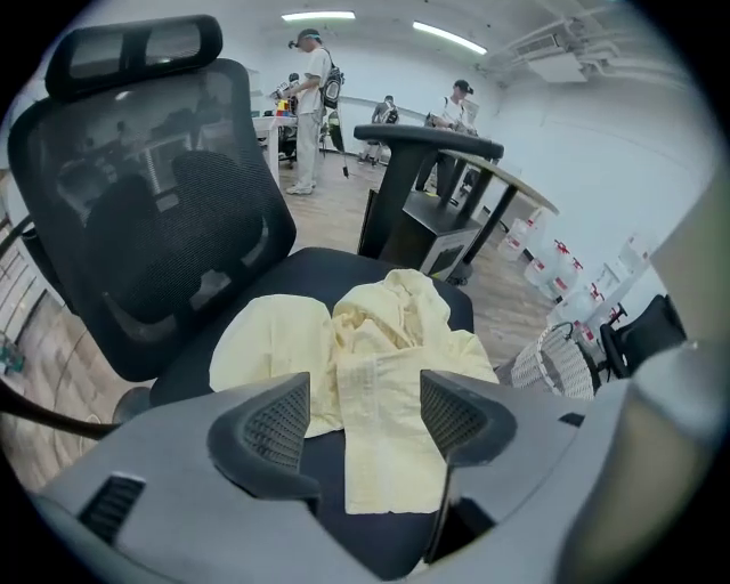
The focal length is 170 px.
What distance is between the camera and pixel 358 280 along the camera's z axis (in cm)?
39.9

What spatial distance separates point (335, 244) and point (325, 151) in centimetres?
513.1

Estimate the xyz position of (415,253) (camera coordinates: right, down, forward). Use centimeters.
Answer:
(20.9, -15.1, 72.2)

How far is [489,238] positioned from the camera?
2335 mm

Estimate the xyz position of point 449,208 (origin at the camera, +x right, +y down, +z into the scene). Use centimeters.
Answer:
(47.7, -46.5, 88.7)

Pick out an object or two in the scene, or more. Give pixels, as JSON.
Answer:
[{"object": "garment", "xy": [372, 387]}]

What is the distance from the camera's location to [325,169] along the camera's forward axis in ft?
9.76

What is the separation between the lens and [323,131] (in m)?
3.88

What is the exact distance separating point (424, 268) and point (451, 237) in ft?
0.59

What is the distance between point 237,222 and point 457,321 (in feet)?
1.69

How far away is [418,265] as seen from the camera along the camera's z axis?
2.411 feet

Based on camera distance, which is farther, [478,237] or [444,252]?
[478,237]

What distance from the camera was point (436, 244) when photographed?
66.6 centimetres

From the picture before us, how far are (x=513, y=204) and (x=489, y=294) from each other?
3.06 m

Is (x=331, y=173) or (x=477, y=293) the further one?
(x=331, y=173)

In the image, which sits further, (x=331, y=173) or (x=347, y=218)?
(x=331, y=173)

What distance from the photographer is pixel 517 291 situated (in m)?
1.54

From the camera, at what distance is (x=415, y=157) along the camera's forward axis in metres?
0.30
